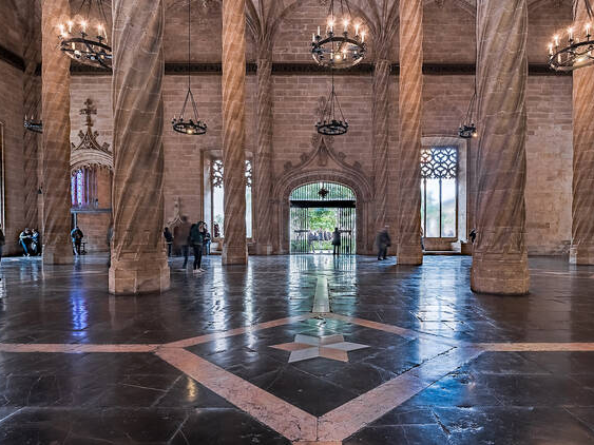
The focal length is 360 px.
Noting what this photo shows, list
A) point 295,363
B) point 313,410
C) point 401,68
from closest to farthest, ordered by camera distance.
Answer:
point 313,410 < point 295,363 < point 401,68

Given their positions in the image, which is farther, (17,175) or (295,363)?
(17,175)

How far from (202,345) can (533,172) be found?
18014 mm

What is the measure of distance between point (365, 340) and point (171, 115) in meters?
17.1

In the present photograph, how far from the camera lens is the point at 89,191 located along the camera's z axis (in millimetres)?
19859

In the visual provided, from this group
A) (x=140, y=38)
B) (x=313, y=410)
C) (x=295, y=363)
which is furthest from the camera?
(x=140, y=38)

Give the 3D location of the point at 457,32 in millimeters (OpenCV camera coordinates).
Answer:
(7825, -9261, 16663)

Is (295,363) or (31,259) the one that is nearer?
(295,363)

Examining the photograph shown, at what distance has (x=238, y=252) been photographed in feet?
37.3

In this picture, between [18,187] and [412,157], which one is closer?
[412,157]

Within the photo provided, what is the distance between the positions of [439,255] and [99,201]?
1828 cm

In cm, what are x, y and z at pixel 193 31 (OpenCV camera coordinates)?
(-491, -926, 1791)

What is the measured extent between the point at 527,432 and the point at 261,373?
1695 millimetres

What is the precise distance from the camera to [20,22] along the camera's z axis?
17487 millimetres

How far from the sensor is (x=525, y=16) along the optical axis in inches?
224

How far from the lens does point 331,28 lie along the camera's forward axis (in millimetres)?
9321

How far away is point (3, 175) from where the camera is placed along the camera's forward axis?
1664cm

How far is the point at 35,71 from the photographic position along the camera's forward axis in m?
17.8

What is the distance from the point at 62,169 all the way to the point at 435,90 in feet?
50.9

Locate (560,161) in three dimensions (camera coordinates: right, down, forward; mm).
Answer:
(12666, -2910, 15930)

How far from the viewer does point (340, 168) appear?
16.8 meters

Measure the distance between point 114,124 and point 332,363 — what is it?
562 cm

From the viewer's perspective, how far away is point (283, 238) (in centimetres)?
1705
